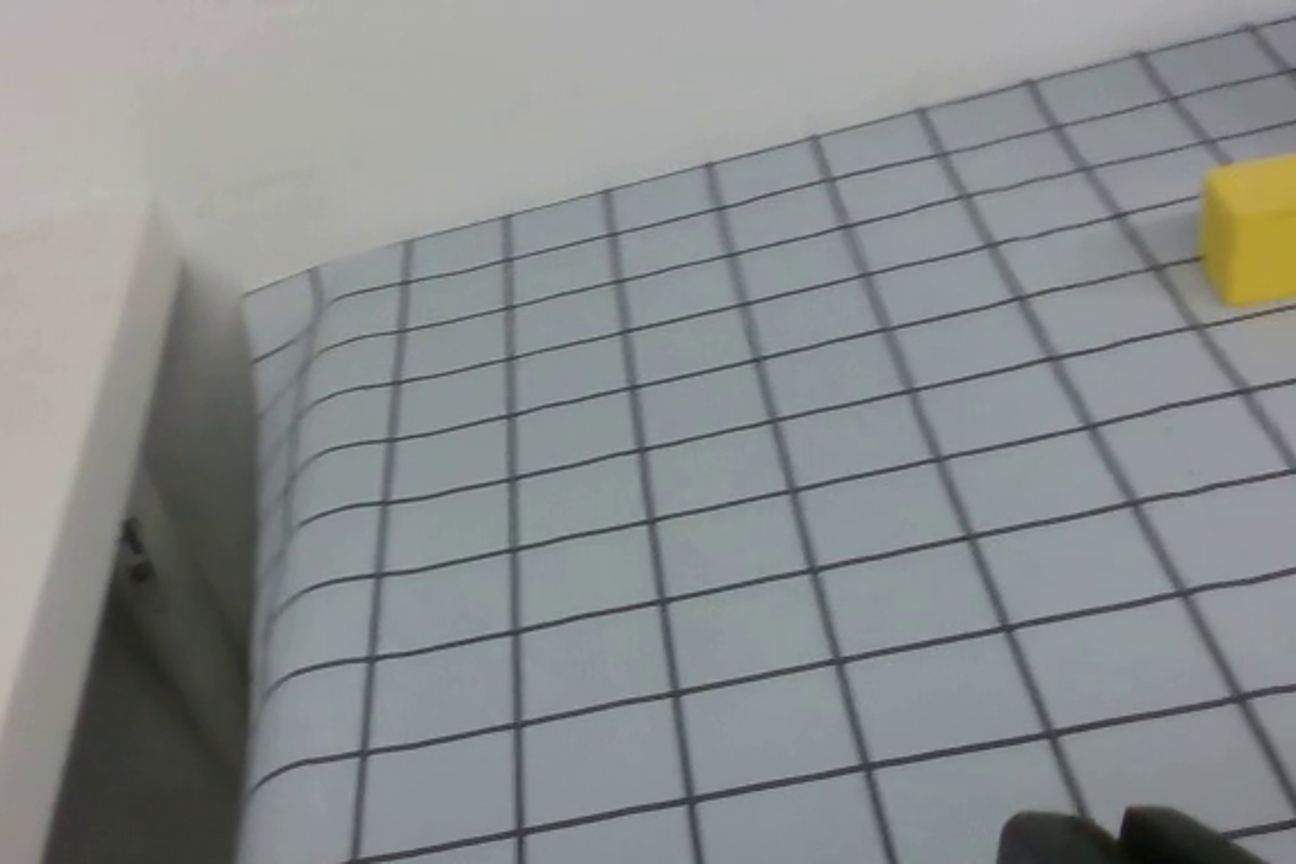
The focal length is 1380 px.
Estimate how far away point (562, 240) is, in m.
0.619
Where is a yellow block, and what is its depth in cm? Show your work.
Position in the image: (1251, 229)
Edge pixels: (1246, 162), (1246, 306)
Apparent size = 306 - 162 = 144 px
Actual size ~ 5.0 cm
Depth = focal length * actual size / apparent size = 1380 * 5.0 / 144 = 47.9 cm
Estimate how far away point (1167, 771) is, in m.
0.350
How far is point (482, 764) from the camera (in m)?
0.397
